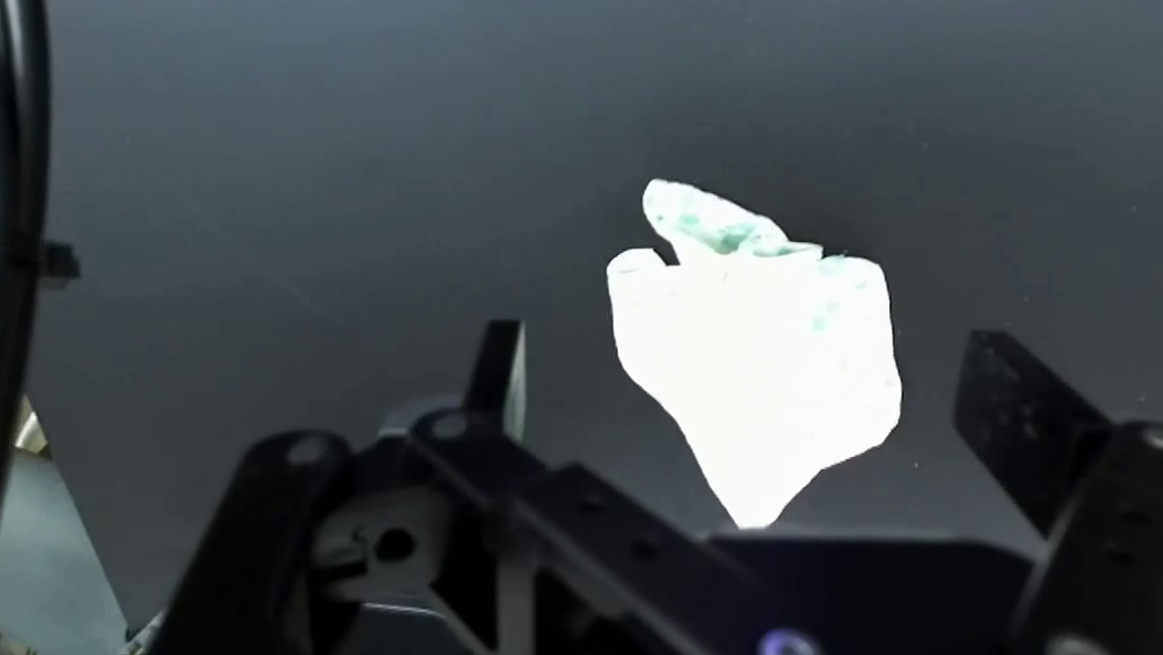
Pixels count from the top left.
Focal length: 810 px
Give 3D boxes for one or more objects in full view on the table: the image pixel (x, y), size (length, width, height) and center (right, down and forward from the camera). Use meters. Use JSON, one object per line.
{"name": "white cloth", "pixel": [771, 355], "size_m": [0.194, 0.159, 0.051], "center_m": [0.097, 0.016, 0.487]}

